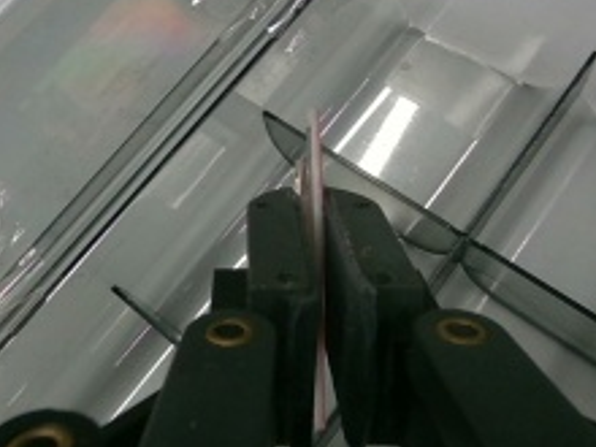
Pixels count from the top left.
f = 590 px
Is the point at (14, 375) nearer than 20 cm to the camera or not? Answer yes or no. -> Yes
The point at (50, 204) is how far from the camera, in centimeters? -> Approximately 14.2 cm.
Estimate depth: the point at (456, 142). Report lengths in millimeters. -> Roughly 173 mm.
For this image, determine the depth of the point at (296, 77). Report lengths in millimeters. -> Looks like 162 mm.
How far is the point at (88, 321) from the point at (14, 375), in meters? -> I'd say 0.021 m.
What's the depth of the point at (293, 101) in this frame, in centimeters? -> The camera is 16.9 cm from the point at (293, 101).
